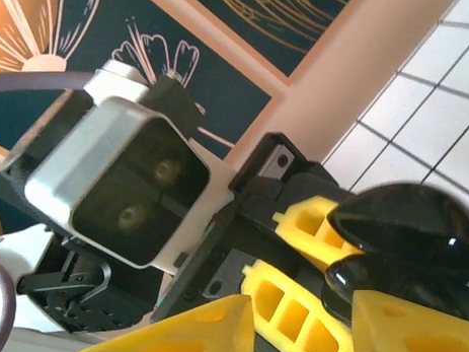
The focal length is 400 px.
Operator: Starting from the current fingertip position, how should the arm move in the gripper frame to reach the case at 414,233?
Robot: Right by 0.026m; up by 0.018m; forward by 0.007m.
